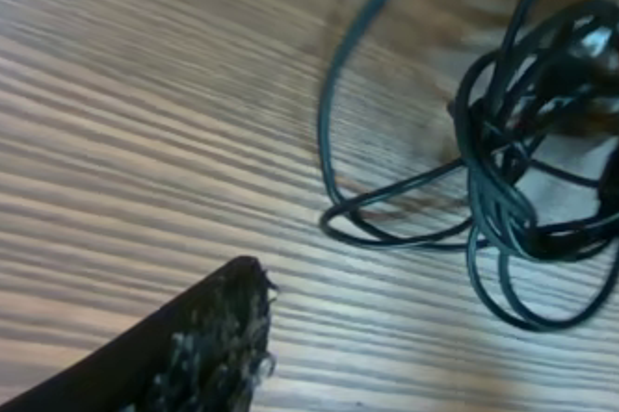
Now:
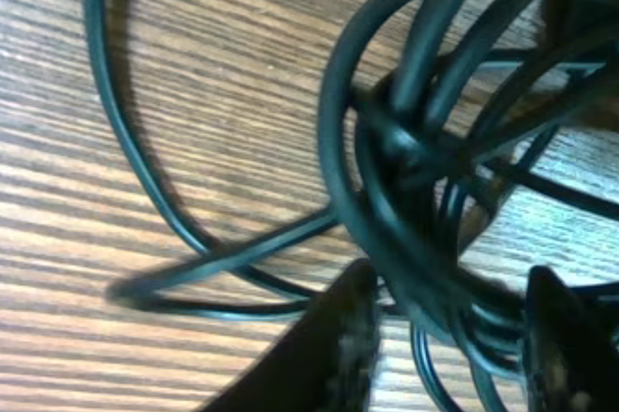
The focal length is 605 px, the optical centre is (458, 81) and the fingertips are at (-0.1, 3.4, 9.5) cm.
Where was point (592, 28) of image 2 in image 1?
[572, 79]
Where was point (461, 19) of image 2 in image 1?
[518, 73]
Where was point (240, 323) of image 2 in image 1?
[359, 249]
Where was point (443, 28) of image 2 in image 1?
[511, 77]
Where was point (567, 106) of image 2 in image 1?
[553, 120]
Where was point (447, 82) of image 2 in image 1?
[510, 103]
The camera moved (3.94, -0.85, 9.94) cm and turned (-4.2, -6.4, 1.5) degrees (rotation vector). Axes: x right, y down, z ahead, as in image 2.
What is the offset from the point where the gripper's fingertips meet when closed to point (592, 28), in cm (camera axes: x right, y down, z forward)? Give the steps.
Match in image 1: (572, 79)
Lens distortion: small
Corrected for the turn = (572, 79) rotated by (4.2, 6.4, -1.5) degrees = (644, 30)
Shift in x = 644 − 592 = 52 px
Pixels from centre = 644 − 458 = 186 px
Depth = (focal length × move right − pixels from centre × move ahead) ÷ shift = (605 × 3.94 − 186 × 9.94) ÷ 52 = (2383.7 − 1848.84) ÷ 52 = 534.86 ÷ 52 = 10.3 cm
Right of the camera = (x − centre x) × depth ÷ focal length = (592 − 458) × 10.3 ÷ 605 = 2.3 cm
Down from the camera = (y − centre y) × depth ÷ focal length = (28 − 81) × 10.3 ÷ 605 = -0.9 cm
From the fingertips = (right, down, depth) − fingertips = (2.3, -0.9, 10.3) − (-0.1, 3.4, 9.5) = (2.4, -4.3, 0.8) cm
Between the fingers? no
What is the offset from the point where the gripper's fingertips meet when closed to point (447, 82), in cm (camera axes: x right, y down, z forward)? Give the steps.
Match in image 1: (510, 103)
Lens distortion: small
Corrected for the turn = (510, 103) rotated by (4.2, 6.4, -1.5) degrees = (579, 56)
Shift in x = 579 − 447 = 132 px
Pixels from centre = 579 − 458 = 121 px
Depth = (focal length × move right − pixels from centre × move ahead) ÷ shift = (605 × 3.94 − 121 × 9.94) ÷ 132 = (2383.7 − 1202.74) ÷ 132 = 1180.96 ÷ 132 = 8.9 cm
Right of the camera = (x − centre x) × depth ÷ focal length = (447 − 458) × 8.9 ÷ 605 = -0.2 cm
Down from the camera = (y − centre y) × depth ÷ focal length = (82 − 81) × 8.9 ÷ 605 = 0.0 cm
From the fingertips = (right, down, depth) − fingertips = (-0.2, 0.0, 8.9) − (-0.1, 3.4, 9.5) = (-0.1, -3.4, -0.6) cm
Between the fingers? no
